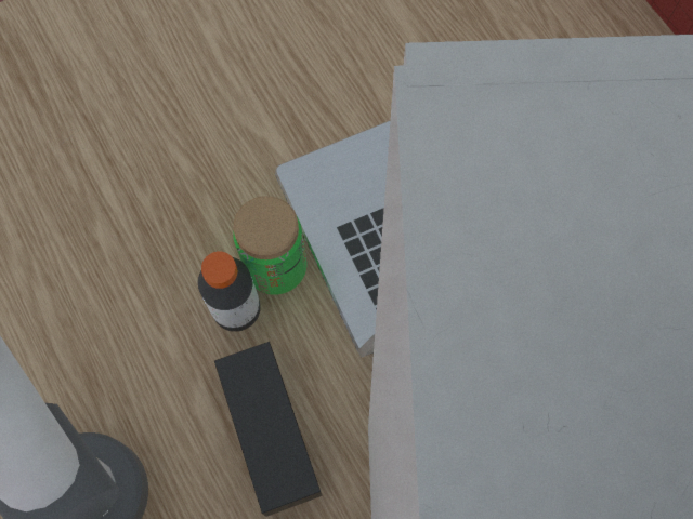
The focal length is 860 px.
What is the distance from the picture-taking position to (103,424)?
819mm

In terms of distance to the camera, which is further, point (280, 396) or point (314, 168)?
point (314, 168)

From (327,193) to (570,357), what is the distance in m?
0.69

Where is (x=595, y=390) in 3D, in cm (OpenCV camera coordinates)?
(6.1, 3.2, 21.0)

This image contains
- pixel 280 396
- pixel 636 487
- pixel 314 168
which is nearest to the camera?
pixel 636 487

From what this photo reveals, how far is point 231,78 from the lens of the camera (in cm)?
95.3

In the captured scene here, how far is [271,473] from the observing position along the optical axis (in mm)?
762

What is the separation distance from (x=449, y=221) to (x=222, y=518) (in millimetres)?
628

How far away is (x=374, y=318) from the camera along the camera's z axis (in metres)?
0.84

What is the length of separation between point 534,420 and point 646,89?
0.330 feet

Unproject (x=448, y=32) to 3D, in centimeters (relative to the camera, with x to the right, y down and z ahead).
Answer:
(11.6, -25.7, 97.1)

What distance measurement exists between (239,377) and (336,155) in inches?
10.31

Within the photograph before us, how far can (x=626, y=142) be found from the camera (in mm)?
235

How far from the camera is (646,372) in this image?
21.2cm

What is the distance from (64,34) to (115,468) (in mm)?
505

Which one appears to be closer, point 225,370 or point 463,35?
point 225,370

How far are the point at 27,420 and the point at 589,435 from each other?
383 mm

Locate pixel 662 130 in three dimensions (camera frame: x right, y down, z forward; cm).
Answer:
(8.7, -3.6, 23.6)

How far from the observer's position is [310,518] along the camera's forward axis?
0.79 m

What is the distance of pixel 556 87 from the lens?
0.24 m

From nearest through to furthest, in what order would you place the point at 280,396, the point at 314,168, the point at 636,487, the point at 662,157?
the point at 636,487, the point at 662,157, the point at 280,396, the point at 314,168

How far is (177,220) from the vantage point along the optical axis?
0.89 meters

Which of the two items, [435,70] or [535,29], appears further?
[535,29]
